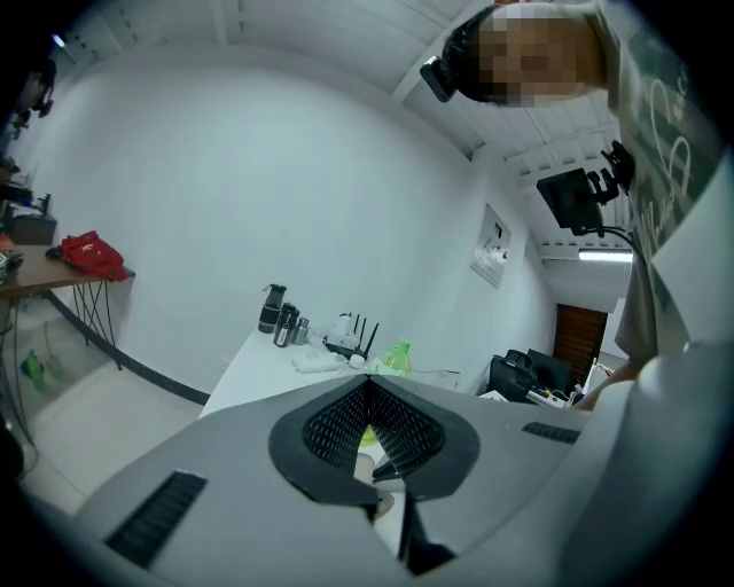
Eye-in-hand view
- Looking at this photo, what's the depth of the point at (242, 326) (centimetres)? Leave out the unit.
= 88.3
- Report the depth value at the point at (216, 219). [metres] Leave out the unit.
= 0.736
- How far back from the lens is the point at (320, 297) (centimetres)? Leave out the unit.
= 102.7
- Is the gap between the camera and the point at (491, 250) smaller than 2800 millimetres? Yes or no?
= Yes
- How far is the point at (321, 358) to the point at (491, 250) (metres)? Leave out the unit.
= 1.446
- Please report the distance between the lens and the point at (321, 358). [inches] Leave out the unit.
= 28.1
